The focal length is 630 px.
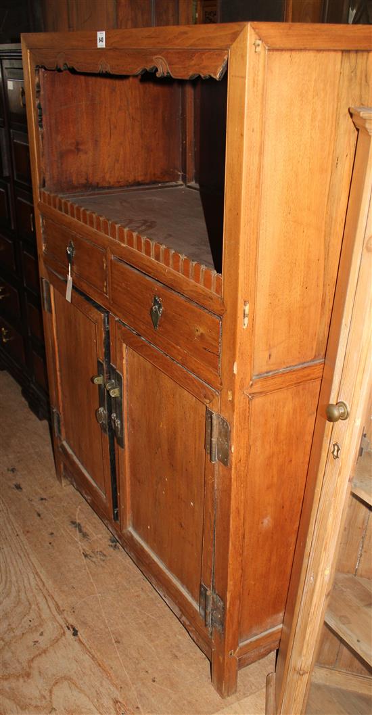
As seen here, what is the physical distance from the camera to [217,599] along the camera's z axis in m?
1.62

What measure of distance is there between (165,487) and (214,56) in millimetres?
1112

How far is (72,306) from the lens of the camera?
2.12 m

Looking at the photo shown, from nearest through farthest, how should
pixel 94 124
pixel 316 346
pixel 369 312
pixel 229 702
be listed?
1. pixel 369 312
2. pixel 316 346
3. pixel 229 702
4. pixel 94 124

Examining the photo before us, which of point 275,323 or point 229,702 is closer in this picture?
point 275,323

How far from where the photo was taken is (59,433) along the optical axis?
251cm

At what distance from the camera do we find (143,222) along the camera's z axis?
1.75 meters

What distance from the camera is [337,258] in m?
1.33

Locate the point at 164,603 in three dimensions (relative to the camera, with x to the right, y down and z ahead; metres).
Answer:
(-0.07, 0.80, 2.06)

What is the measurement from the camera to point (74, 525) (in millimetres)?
2391

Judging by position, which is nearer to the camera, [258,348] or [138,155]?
[258,348]

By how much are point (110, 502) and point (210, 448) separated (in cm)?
79

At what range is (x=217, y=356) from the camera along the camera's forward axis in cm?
137

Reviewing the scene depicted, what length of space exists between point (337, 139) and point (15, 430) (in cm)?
224

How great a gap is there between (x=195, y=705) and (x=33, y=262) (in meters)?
1.82

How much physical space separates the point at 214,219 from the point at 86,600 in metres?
1.27

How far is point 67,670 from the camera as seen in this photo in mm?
1814

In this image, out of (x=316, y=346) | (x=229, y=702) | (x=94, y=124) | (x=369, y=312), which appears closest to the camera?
(x=369, y=312)

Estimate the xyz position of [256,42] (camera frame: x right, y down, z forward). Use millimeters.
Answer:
(119, -534, 1073)

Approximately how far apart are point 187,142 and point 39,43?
0.58 meters

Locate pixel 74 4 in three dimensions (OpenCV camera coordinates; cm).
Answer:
(-47, -149, 266)

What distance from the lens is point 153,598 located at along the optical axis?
81.4 inches

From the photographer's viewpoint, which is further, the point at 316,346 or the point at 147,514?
the point at 147,514
